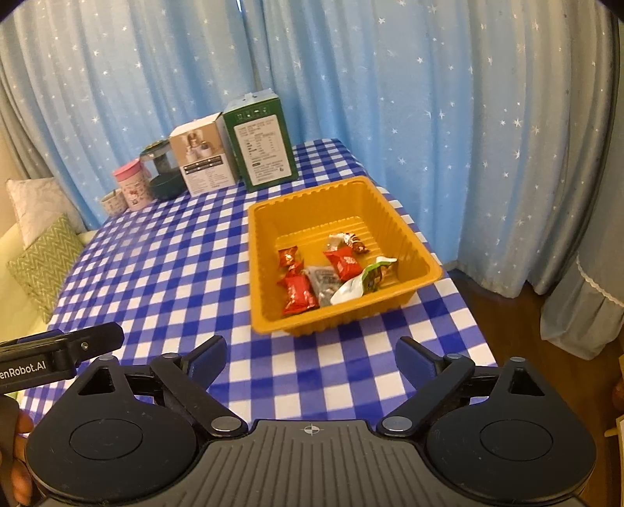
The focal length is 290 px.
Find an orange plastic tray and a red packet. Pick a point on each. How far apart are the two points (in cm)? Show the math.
Orange plastic tray: pixel (302, 218), depth ≈ 50.7 cm
Red packet: pixel (343, 261), depth ≈ 39.3 cm
Gap across the image ≈ 9.7 cm
Depth gap = 50.7 − 39.3 = 11.4 cm
Total distance = √(gap across the image² + depth gap²) = √(9.7² + 11.4²) = 15.0 cm
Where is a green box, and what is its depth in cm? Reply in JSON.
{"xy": [254, 120], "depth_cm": 55.6}
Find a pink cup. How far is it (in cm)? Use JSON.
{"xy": [131, 176], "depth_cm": 71.5}
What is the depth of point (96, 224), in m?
1.280
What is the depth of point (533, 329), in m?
1.016
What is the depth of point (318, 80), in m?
0.774
